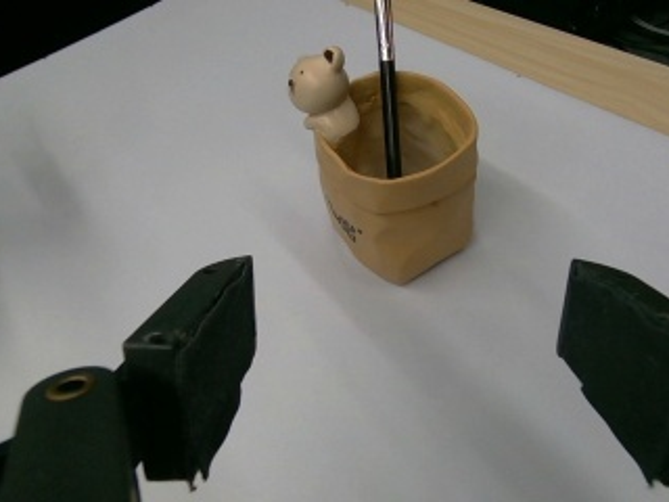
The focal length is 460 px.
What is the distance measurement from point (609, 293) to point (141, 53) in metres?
0.49

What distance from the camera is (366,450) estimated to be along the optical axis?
19.1cm

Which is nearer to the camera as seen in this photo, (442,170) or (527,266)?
(442,170)

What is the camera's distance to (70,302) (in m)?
0.28

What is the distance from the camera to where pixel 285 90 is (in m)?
0.37

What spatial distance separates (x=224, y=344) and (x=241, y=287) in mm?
13

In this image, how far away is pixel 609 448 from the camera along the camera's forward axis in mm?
171

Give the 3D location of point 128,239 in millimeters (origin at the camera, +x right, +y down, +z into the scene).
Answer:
(-132, -7, 301)

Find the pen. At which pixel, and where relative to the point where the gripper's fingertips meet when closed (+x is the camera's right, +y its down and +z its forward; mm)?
(387, 88), offset (9, -84, 99)

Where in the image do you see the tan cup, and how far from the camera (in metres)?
[398,189], 0.180 metres

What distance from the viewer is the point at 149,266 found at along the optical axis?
0.927ft

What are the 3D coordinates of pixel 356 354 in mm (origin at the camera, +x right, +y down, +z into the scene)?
(11, 50, 218)

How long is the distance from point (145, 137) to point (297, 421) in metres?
0.27

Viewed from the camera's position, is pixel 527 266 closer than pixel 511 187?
Yes

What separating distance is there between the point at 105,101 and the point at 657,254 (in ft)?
1.43

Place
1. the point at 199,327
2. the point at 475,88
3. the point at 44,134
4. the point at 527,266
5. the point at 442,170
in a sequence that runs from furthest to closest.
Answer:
the point at 44,134, the point at 475,88, the point at 527,266, the point at 442,170, the point at 199,327

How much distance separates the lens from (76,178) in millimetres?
353

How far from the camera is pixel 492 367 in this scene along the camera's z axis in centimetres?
20.0

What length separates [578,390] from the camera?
0.612 feet
